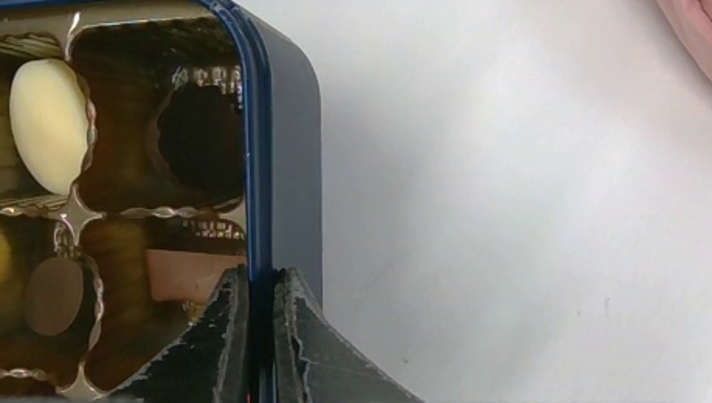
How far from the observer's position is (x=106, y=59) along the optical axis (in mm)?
165

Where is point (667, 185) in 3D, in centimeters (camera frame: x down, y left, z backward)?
(-0.6, -11.8, -27.4)

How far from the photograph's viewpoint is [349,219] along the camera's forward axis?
0.849 feet

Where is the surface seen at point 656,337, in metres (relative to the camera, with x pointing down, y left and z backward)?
(0.051, -0.112, -0.268)

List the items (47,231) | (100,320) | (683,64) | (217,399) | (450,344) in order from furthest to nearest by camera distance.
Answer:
(683,64), (450,344), (47,231), (100,320), (217,399)

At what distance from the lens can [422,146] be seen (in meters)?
0.265

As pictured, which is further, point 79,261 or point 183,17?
point 79,261

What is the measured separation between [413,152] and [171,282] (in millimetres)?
118

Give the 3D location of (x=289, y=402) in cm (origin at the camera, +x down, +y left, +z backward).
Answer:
(2.4, 0.8, -7.9)

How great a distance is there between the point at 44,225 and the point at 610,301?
0.205 metres

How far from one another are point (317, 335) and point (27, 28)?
10.7cm

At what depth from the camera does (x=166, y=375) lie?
83 mm

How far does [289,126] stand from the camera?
0.513ft

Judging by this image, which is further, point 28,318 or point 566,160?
point 566,160

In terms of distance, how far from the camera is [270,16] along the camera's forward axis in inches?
10.38

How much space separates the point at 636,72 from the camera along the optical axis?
0.278 m

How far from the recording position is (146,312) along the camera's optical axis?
180mm

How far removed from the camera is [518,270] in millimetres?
264

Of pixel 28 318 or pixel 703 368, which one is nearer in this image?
pixel 28 318

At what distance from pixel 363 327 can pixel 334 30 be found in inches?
4.58

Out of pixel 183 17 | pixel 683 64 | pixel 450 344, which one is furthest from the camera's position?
pixel 683 64

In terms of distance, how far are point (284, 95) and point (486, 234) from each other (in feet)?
0.443

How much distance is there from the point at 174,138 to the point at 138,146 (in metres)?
0.010
